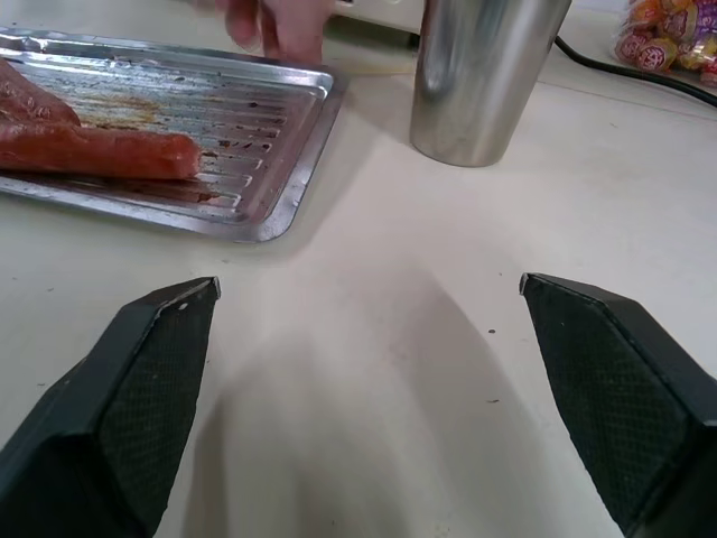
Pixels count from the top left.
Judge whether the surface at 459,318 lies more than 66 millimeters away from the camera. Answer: Yes
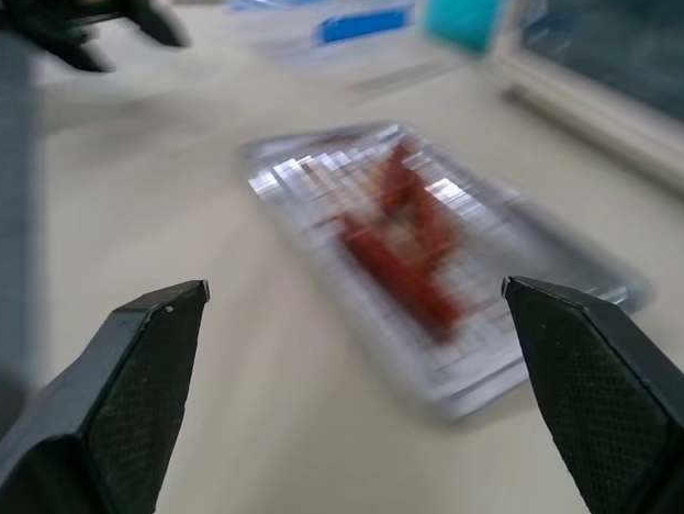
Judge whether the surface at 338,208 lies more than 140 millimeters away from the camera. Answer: Yes
